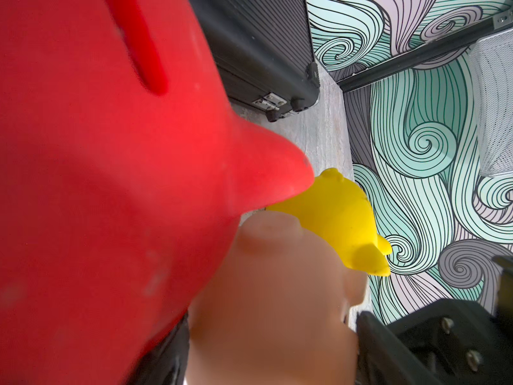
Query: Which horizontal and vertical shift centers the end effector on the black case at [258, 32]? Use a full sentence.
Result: To aim the arm at the black case at [258, 32], jog it 0.3 inches left and 4.6 inches up.
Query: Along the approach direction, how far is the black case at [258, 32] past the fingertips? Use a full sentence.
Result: Projected onto the approach axis, the distance from the fingertips to the black case at [258, 32] comes to 4.9 inches.
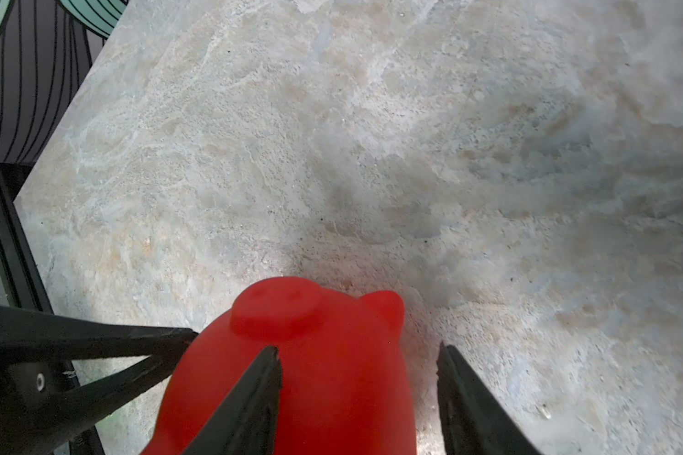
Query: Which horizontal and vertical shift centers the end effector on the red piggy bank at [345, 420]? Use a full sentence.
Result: To aim the arm at the red piggy bank at [345, 420], jog it 0.1 inches left and 0.5 inches down.
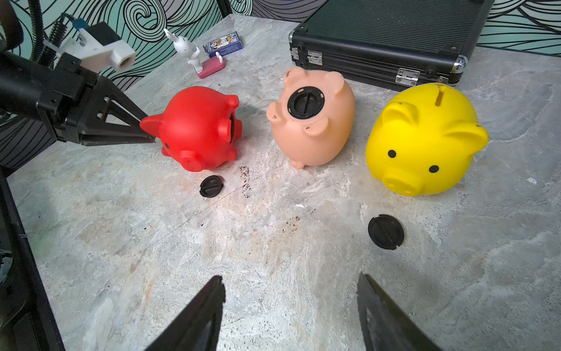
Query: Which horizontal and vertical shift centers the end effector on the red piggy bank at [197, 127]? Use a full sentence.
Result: To aim the arm at the red piggy bank at [197, 127], jog it 4.5 inches left and 0.9 inches up.
